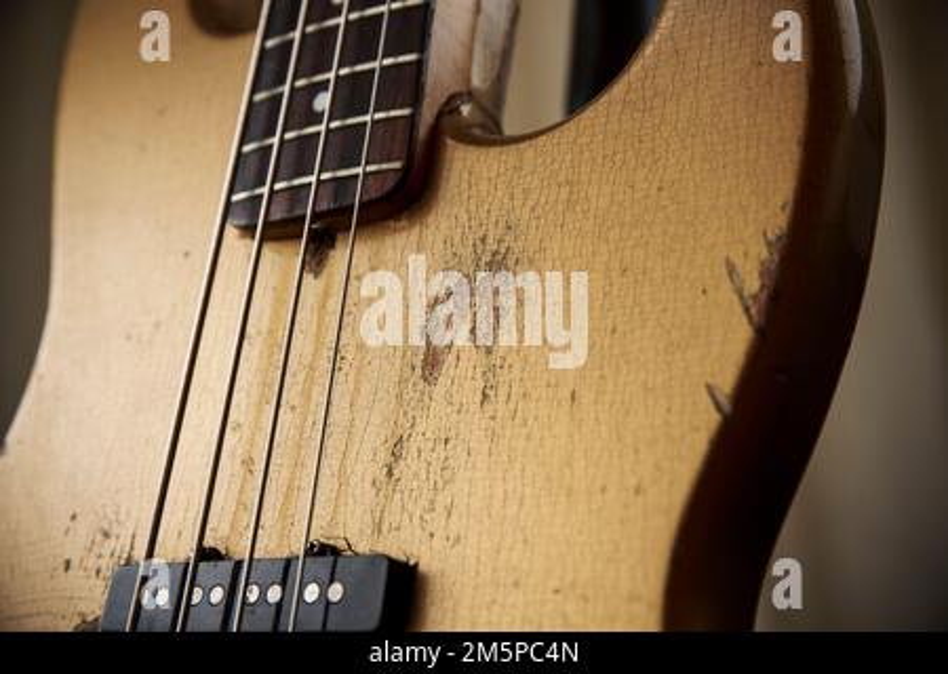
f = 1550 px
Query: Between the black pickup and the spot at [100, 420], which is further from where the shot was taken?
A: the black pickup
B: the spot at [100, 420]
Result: B
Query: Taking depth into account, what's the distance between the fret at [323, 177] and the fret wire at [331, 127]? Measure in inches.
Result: 0.9 inches
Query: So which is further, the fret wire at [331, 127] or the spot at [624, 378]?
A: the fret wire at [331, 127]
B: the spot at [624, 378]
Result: A
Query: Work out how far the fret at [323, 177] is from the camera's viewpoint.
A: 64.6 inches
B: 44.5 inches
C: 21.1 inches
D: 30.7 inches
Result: C
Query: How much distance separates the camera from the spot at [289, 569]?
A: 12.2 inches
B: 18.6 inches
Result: B
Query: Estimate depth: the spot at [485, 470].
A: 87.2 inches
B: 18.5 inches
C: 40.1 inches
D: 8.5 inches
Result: B
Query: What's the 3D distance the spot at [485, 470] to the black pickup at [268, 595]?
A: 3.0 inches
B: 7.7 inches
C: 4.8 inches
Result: A
